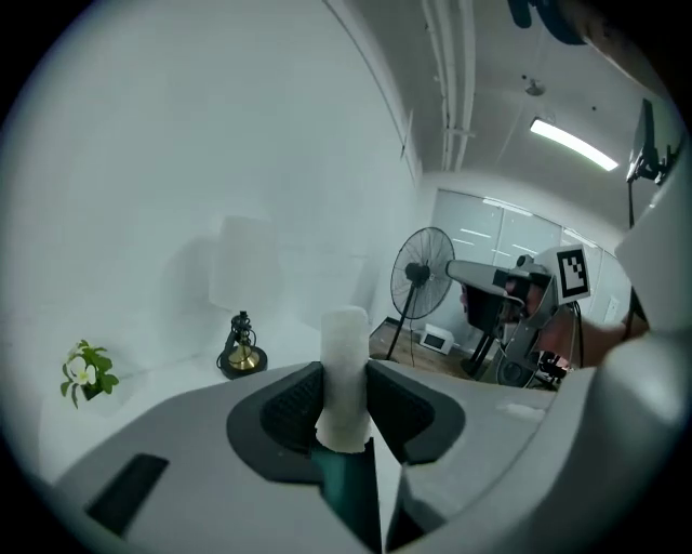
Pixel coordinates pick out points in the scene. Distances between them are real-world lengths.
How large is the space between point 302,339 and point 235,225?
1.606ft

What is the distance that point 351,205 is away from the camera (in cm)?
86.1

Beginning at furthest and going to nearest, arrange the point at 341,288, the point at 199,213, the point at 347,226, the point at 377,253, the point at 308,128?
the point at 377,253 > the point at 341,288 > the point at 347,226 > the point at 308,128 > the point at 199,213

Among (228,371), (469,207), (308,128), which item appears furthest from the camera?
(469,207)

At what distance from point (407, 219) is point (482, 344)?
224.5 cm

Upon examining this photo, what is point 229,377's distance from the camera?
0.332m

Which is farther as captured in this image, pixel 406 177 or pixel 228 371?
pixel 406 177

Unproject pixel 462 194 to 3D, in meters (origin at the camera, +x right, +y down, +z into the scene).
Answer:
(1.918, -1.381, 2.203)

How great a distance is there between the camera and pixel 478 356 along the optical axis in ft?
6.655

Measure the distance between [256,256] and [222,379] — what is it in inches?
13.50

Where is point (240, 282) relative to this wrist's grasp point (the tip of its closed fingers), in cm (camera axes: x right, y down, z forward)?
(-23.1, -4.2, 20.0)

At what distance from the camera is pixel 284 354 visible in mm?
520

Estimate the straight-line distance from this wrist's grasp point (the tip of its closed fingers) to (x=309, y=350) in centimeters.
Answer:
54.7

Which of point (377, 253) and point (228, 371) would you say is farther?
point (377, 253)

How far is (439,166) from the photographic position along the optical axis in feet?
7.298

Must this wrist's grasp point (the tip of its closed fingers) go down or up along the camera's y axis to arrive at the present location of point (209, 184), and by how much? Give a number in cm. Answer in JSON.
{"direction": "up", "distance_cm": 27.4}

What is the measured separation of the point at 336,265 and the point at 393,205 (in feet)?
3.172

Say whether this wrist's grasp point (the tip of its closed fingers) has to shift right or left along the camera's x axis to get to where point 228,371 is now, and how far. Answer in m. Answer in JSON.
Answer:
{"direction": "left", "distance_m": 0.312}

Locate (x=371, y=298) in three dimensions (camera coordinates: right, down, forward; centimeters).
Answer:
(25.3, 20.9, 162.8)

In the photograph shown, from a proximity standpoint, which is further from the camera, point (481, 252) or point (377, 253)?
point (481, 252)

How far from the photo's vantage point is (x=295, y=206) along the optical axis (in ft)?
1.782

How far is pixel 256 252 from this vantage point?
1.088 feet

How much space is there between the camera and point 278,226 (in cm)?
50.9

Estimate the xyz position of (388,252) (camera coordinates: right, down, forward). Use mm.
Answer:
(459, -269, 1727)

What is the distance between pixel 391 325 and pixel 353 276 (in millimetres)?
1868

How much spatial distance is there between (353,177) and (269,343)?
86.6cm

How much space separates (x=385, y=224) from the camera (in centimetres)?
140.9
